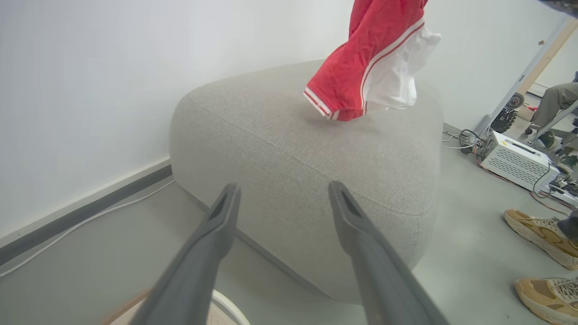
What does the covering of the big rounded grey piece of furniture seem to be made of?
Woven grey fabric
I'd like to know how much farther the spot at 485,162 is than the spot at 320,294 from where the camera is. Measure in cm. Leave out the unit.
63.8
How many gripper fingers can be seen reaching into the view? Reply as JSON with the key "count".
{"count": 2}
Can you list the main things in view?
Grey ottoman, red and white cloth, gripper fingers, white cable, white box, tan shoes
For this photo, is the spot at 421,195 or the white box @ 514,164 closer to the camera?
spot at 421,195
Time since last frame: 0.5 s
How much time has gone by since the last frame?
It has been 0.5 s since the last frame.
